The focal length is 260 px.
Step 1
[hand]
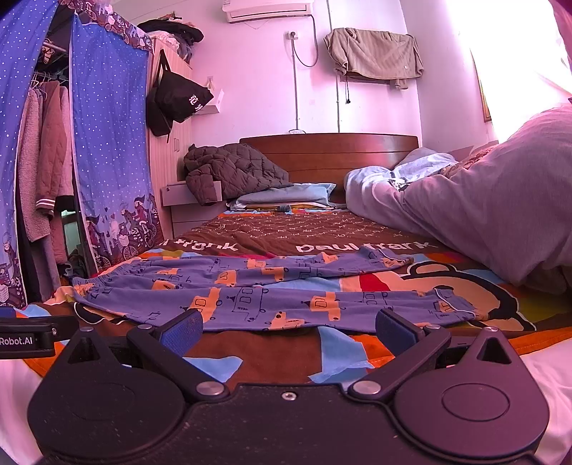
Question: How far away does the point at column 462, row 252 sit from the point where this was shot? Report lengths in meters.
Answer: About 0.58 m.

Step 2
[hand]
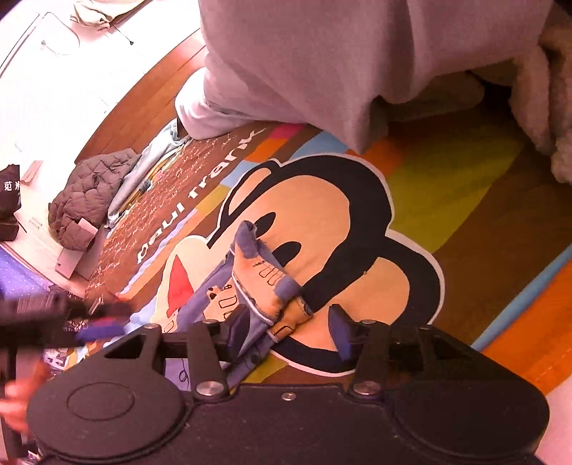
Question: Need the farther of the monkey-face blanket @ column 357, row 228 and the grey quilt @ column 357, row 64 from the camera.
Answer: The monkey-face blanket.

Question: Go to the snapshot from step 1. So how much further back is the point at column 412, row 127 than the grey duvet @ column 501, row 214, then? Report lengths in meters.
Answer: About 1.65 m.

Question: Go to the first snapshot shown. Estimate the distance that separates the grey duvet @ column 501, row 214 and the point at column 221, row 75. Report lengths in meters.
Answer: About 2.44 m.

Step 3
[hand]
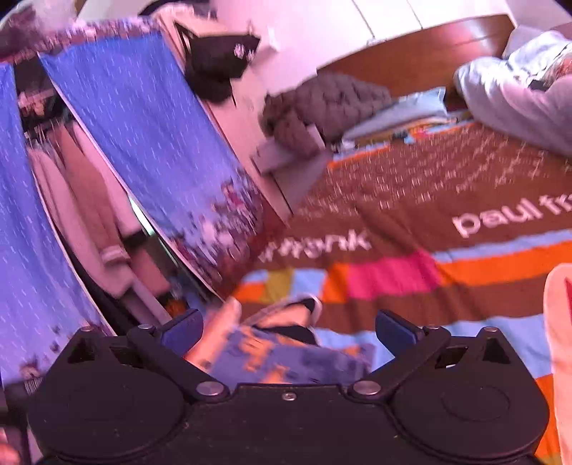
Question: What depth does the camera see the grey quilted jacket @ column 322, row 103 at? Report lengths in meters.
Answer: About 1.27 m.

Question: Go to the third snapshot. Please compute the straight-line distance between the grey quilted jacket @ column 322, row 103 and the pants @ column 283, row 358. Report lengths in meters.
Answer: About 1.33 m.

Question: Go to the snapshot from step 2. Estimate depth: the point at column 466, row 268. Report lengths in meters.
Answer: About 0.13 m.

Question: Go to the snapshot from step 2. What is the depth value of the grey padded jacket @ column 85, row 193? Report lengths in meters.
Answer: About 1.23 m.

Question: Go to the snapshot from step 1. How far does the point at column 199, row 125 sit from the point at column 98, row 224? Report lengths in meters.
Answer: About 1.56 m.

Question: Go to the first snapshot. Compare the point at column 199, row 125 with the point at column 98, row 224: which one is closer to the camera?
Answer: The point at column 98, row 224.

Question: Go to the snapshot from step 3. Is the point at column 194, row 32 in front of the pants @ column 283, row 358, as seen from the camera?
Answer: Nope.

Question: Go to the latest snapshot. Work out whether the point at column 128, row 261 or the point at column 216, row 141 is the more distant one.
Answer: The point at column 216, row 141.

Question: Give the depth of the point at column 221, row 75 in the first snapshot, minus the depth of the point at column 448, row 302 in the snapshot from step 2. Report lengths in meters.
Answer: 1.89 m.

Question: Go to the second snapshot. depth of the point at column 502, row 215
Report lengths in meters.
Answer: About 0.13 m.

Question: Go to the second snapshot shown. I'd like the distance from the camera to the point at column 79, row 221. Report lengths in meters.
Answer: About 1.18 m.

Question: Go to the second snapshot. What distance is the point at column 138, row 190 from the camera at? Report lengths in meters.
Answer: About 1.31 m.

